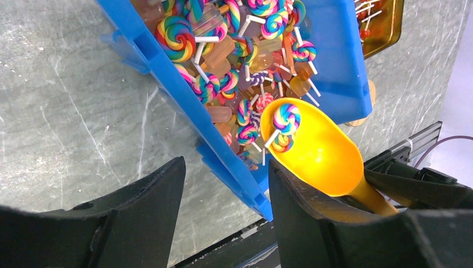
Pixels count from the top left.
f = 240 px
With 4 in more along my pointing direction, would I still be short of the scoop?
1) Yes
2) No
2
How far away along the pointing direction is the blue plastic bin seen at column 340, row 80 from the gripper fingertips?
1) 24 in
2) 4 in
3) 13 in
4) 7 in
2
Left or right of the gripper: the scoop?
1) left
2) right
2
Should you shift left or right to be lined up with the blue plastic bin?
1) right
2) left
1
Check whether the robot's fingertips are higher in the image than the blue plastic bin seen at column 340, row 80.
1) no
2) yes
1
